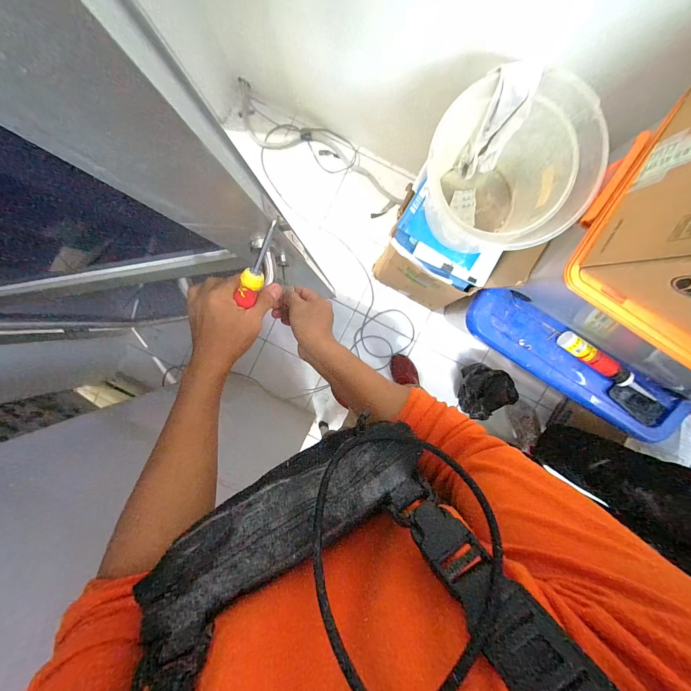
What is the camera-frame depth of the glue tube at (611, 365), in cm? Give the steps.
Edges: (559, 335), (655, 399)
Real size parallel to the image plane ≈ 33.0 cm
Apparent size = √((655 − 559)² + (399 − 335)²) = 115 px
Focal length ≈ 300 px
Depth = focal length × real size ÷ apparent size = 300 × 33.0 ÷ 115 = 86.1 cm
